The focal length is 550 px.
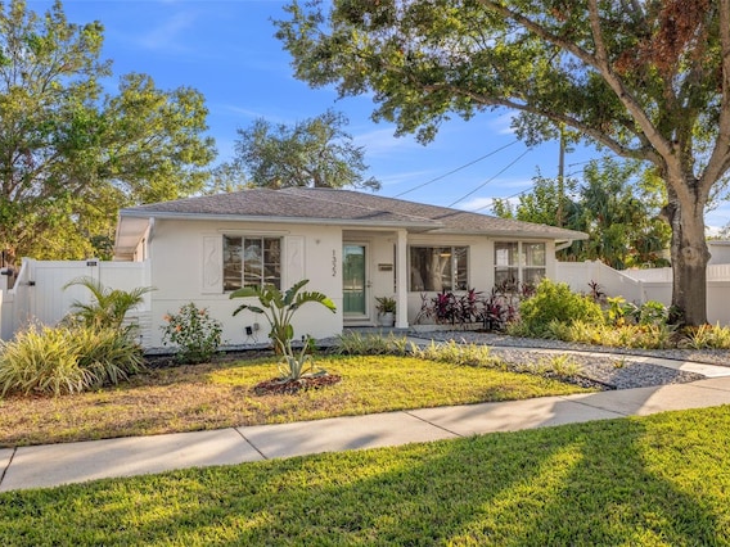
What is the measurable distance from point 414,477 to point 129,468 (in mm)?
2075

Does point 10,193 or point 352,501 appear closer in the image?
point 352,501

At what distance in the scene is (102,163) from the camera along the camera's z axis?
65.1 ft

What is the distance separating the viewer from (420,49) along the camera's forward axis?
502 inches

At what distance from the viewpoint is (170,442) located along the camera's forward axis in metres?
4.73

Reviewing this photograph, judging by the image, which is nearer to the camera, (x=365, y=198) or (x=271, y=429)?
(x=271, y=429)

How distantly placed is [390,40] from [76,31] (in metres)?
14.6

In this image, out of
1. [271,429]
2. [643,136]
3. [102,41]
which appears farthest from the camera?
[102,41]

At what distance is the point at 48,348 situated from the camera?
722 cm

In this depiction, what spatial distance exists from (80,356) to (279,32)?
832cm

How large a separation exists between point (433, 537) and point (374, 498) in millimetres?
554

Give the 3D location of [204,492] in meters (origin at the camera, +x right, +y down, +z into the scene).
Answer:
(-1.00, 1.38, 3.52)

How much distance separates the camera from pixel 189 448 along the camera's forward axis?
14.9ft

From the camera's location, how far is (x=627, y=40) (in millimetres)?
11457

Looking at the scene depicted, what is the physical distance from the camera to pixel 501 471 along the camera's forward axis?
12.3 ft

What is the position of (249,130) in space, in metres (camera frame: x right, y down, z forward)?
(-6.86, -8.57, 33.37)

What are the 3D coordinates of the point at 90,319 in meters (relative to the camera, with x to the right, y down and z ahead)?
(-4.37, 0.73, 8.98)

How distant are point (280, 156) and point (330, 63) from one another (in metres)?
20.1

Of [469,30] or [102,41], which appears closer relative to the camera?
[469,30]

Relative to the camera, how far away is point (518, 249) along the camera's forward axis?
15.6 metres

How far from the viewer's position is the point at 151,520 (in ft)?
10.2

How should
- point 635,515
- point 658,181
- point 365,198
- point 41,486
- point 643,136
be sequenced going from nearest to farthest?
point 635,515 < point 41,486 < point 643,136 < point 658,181 < point 365,198

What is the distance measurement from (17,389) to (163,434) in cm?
316
